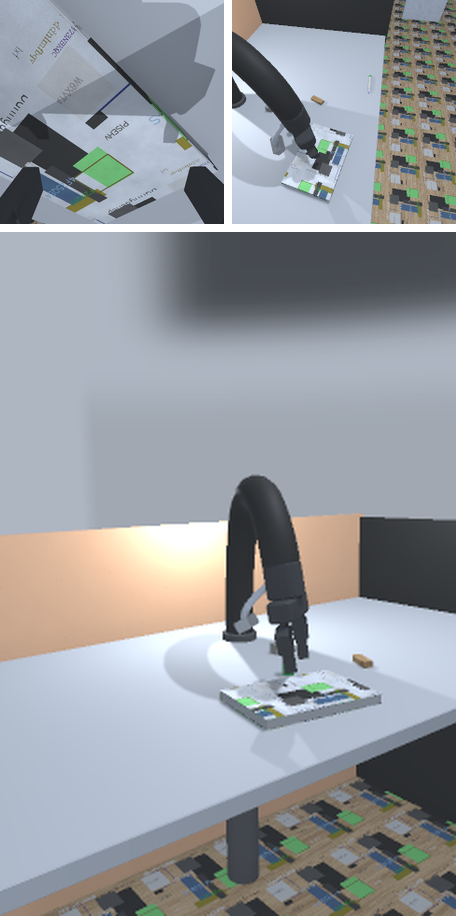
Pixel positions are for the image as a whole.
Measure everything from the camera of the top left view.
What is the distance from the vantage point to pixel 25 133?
12.8cm

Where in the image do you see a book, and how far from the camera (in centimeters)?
(59, 110), 11.8 centimeters

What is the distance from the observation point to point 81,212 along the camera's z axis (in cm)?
19.7

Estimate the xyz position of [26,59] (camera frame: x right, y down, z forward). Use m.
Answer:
(-0.057, -0.035, 0.097)

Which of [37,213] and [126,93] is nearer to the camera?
[126,93]

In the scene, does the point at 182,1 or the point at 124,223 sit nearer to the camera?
the point at 182,1

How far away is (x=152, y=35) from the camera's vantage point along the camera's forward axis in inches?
4.38

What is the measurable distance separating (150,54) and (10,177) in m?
0.187

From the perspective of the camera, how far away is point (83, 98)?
11.3 cm

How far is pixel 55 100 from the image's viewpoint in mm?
113

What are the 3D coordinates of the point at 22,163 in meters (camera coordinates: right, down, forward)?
(-0.091, 0.052, 0.148)

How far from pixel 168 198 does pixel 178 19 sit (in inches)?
8.43

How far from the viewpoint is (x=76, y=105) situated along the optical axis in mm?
116

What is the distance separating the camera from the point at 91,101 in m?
0.115

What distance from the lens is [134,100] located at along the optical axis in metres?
0.116

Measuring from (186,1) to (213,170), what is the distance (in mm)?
150

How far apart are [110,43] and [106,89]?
34mm
